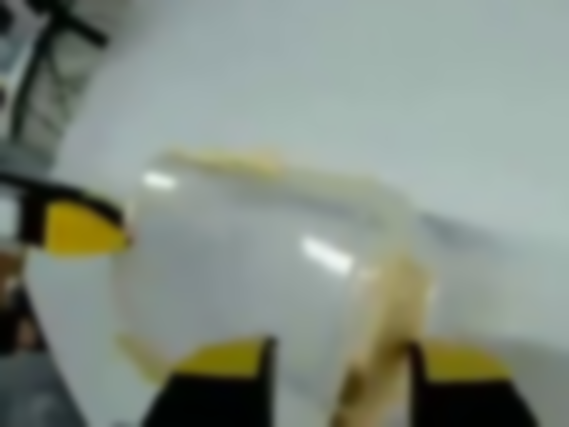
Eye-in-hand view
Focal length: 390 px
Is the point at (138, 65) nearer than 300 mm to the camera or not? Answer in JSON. {"value": false}
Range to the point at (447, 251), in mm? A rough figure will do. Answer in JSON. {"value_mm": 175}
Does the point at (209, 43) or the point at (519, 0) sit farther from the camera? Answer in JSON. {"value": "point at (209, 43)"}
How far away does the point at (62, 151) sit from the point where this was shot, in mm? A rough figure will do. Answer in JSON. {"value_mm": 669}
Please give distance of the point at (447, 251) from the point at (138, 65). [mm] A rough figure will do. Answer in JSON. {"value_mm": 502}
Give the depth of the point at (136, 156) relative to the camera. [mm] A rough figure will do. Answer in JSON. {"value_mm": 418}
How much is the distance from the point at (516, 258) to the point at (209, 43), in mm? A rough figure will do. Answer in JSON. {"value_mm": 362}
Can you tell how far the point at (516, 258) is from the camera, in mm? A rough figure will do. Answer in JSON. {"value_mm": 152}
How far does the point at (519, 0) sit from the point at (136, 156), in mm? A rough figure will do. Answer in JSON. {"value_mm": 394}
